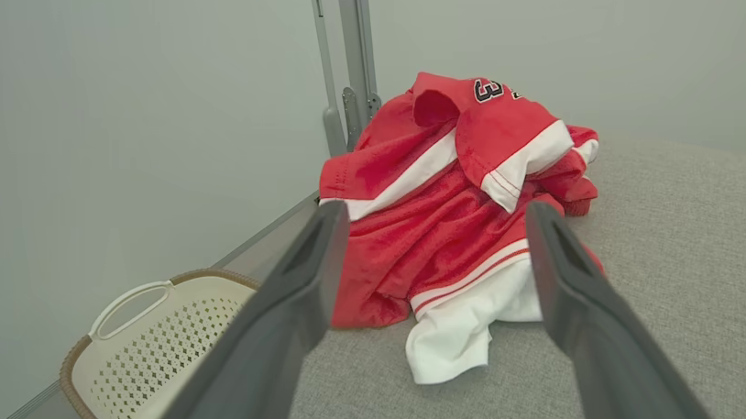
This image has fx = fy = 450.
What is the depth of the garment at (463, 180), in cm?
32.7
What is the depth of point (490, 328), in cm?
29.2
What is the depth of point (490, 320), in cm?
26.9
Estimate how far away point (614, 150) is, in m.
0.488
